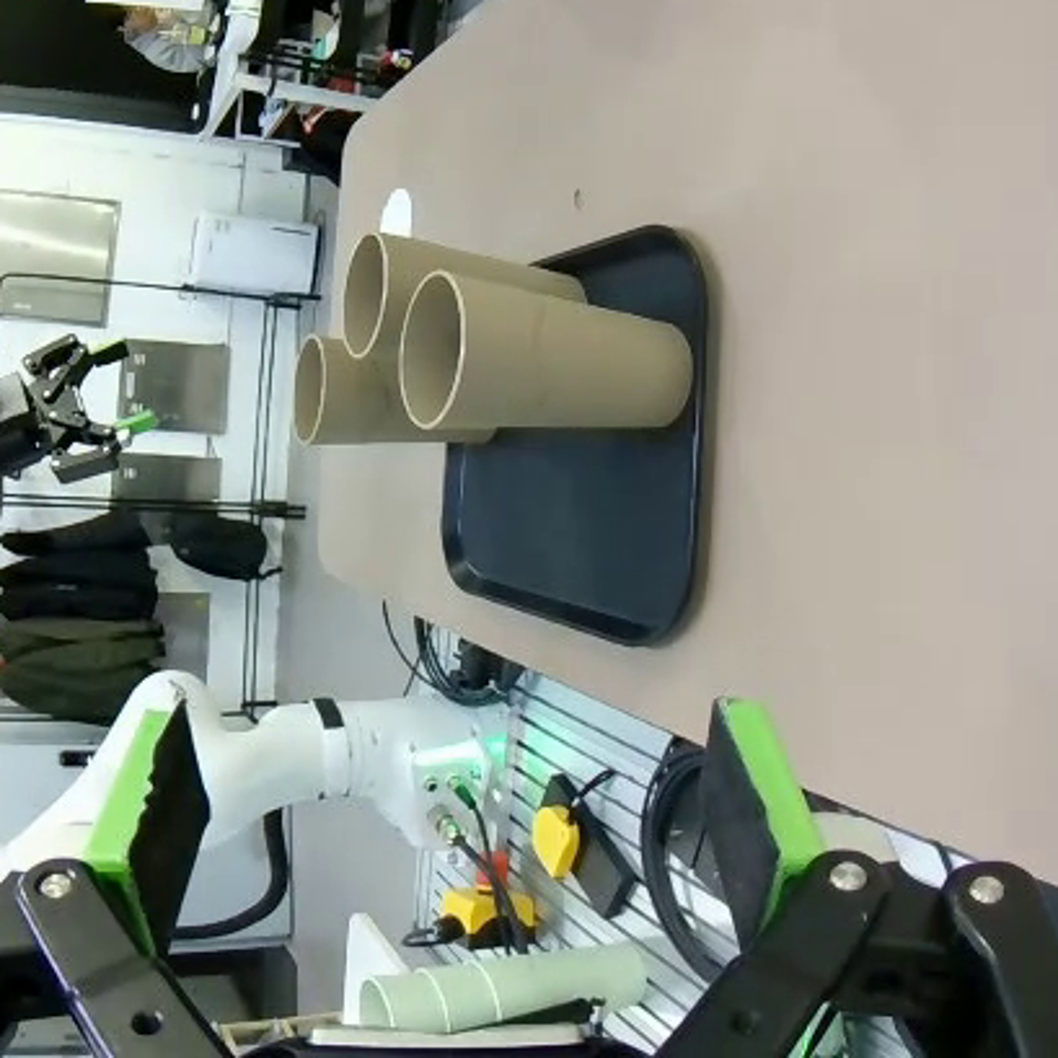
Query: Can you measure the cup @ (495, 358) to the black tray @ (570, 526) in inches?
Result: ~8.5 inches
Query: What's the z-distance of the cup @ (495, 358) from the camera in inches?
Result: ~18.8 inches
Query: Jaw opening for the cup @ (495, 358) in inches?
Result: ~2.8 inches
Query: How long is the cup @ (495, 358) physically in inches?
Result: ~6.7 inches
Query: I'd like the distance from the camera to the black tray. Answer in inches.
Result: ~25.9 inches
